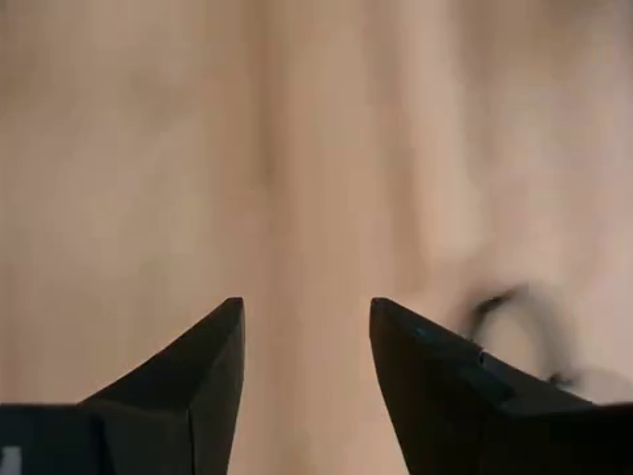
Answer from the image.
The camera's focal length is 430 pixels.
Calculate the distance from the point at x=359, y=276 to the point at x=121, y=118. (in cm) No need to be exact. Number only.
15
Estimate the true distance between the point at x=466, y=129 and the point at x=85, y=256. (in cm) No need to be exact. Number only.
25
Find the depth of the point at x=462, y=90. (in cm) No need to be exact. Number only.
30
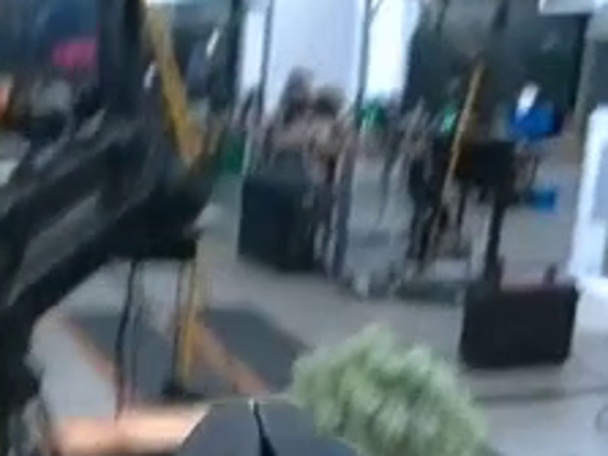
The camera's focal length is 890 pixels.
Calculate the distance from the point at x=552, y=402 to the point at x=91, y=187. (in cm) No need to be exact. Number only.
310
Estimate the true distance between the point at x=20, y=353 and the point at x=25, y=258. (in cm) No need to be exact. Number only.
8
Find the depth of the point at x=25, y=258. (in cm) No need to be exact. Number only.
63
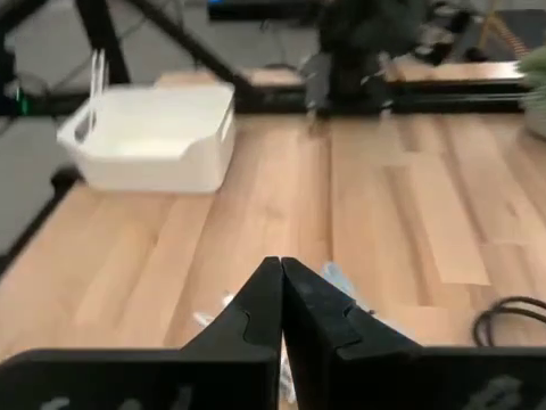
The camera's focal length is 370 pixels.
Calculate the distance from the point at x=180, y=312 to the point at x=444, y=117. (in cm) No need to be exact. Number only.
46
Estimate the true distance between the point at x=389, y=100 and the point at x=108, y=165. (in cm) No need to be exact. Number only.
40
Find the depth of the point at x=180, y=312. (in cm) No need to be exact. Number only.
32
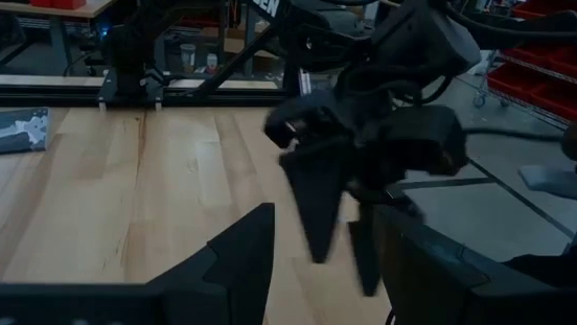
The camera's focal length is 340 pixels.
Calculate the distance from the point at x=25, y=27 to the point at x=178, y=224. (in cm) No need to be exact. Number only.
414
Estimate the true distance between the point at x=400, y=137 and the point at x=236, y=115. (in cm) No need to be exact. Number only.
58
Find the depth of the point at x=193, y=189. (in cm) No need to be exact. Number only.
52
